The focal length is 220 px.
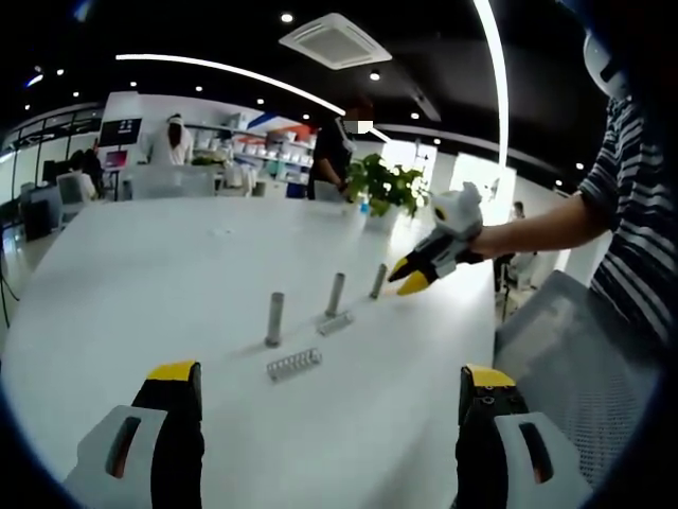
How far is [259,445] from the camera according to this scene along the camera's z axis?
0.361ft

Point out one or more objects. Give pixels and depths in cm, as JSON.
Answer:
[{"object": "potted plant", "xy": [387, 186], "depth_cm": 89.5}]

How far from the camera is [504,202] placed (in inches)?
140.13

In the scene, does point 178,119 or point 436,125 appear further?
point 436,125

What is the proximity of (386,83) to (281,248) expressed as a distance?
4.10 m

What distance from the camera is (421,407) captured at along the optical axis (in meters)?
0.17

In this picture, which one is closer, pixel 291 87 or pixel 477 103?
pixel 477 103

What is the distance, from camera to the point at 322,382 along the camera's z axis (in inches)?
7.21

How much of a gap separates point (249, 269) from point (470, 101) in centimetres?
424.2

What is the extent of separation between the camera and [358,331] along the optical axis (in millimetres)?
270

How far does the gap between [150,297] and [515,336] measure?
22.16 inches

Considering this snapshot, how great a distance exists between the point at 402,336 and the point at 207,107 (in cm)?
556.5

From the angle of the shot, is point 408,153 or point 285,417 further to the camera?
point 408,153

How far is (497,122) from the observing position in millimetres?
2706

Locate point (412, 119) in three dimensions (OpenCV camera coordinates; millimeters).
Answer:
(1720, -3210, 4033)

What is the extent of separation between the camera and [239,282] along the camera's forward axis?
312 millimetres

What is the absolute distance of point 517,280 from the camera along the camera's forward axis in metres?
2.32

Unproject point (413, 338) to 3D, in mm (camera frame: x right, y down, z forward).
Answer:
(104, 100, 273)
